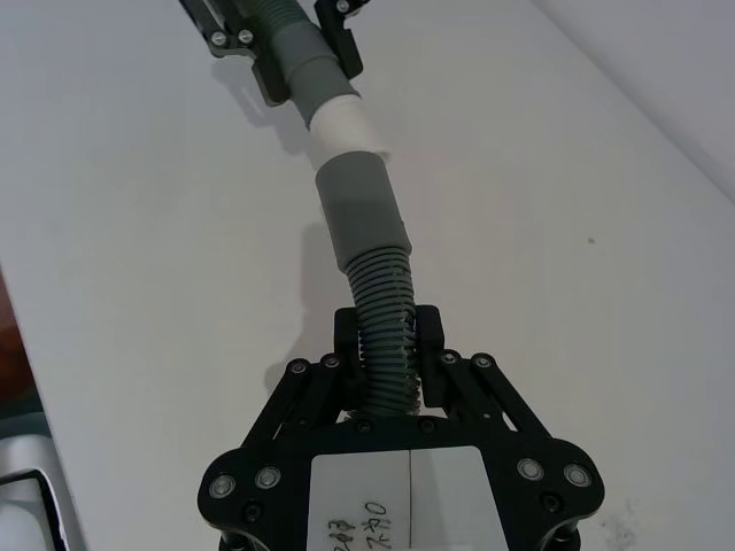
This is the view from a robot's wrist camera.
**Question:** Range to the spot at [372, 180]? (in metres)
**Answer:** 0.173 metres, roughly.

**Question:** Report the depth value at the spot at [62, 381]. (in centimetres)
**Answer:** Estimated at 21.9 centimetres.

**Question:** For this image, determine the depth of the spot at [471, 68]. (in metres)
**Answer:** Maybe 0.359 metres.

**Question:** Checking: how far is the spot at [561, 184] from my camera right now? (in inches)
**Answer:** Roughly 12.7 inches from the viewpoint.

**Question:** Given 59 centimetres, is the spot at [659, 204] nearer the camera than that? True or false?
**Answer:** True.

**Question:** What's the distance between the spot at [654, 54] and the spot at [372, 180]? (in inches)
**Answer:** approx 14.2 inches

